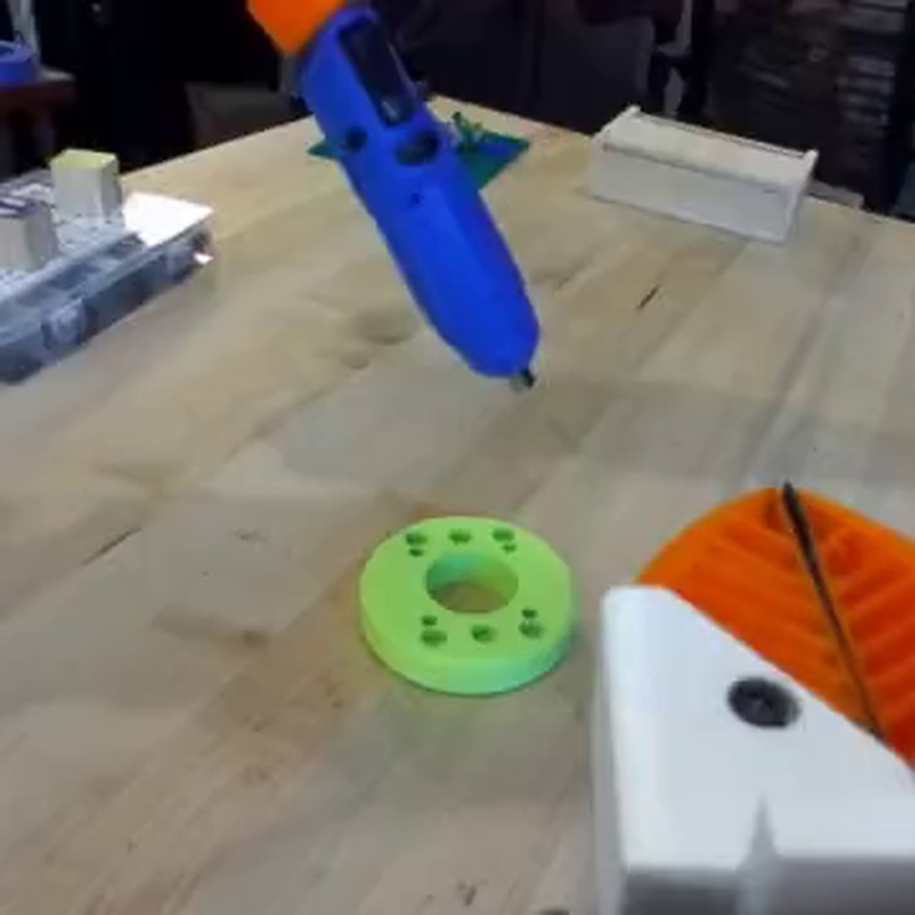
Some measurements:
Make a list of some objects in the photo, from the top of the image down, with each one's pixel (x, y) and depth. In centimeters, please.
- small wooden block: [87, 184], 56.0 cm
- white wooden box: [756, 189], 79.6 cm
- green ring: [418, 639], 34.9 cm

